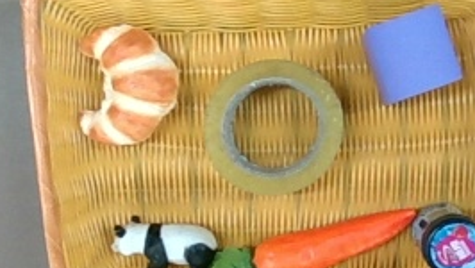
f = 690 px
Prompt: Find the depth of the tape located at x=218, y=127. Tell me briefly.
Response: 559 millimetres or so.

Prompt: For a 200 millimetres opening, is the tape located at x=218, y=127 narrow enough? Yes or no?
Response: yes

